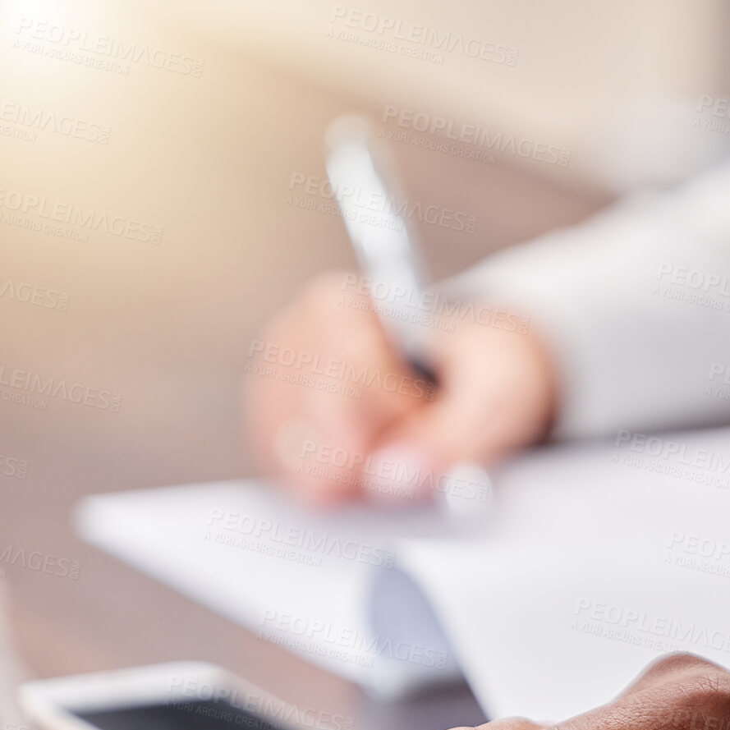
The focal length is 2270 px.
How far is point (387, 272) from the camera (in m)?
0.72
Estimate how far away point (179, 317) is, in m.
0.78
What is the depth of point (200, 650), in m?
0.51
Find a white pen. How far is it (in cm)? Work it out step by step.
Location: (392, 275)
Edge pixels: (337, 119), (475, 516)
Size in pixels = sqrt((475 - 337)**2 + (516 - 119)**2) = 420 px
Physical size ~ 13.5 cm
Depth = focal length * physical size / size in pixels = 2270 * 13.5 / 420 = 73.0 cm
